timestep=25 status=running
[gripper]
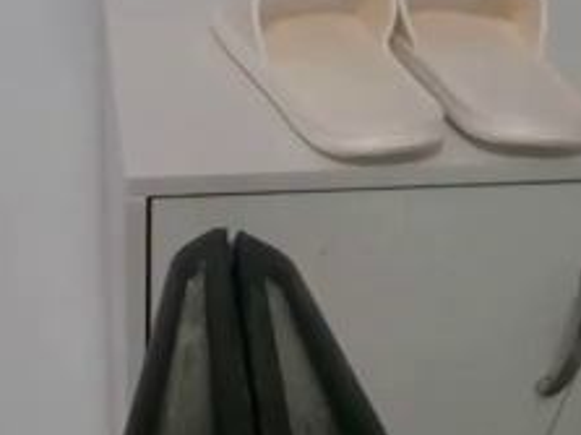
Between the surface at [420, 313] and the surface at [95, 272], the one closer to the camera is the surface at [420, 313].
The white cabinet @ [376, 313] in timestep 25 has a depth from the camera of 38.8 centimeters.
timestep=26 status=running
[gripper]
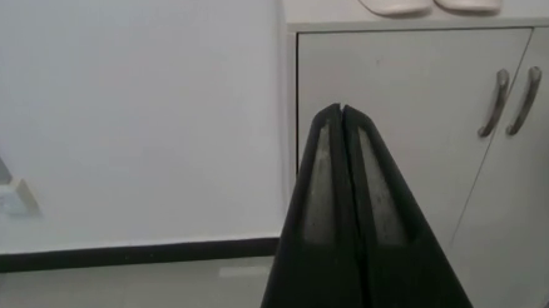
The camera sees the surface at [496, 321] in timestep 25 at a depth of 41.2 centimeters.
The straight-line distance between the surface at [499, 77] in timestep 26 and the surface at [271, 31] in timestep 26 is 32.8 centimeters.
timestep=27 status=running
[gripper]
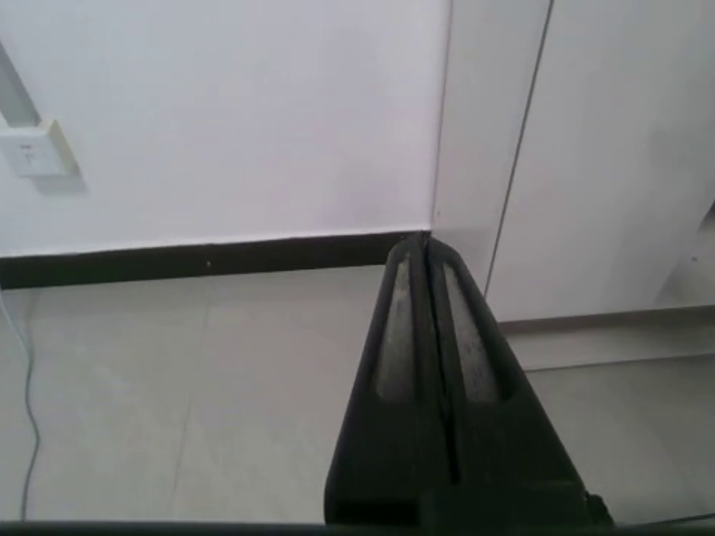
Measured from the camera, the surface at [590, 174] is 42.1 centimeters away.
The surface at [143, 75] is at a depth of 55.6 centimeters.
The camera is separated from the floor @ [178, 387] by 62.4 centimeters.
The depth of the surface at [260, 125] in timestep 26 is 70.3 centimeters.
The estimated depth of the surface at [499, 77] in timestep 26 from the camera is 38.1 centimeters.
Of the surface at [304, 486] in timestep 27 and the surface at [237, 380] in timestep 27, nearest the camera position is the surface at [304, 486] in timestep 27.
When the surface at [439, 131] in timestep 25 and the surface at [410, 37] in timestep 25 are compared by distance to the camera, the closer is the surface at [439, 131] in timestep 25.
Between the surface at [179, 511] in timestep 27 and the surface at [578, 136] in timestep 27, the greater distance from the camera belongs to the surface at [179, 511] in timestep 27.
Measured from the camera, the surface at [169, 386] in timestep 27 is 62.6 centimeters away.
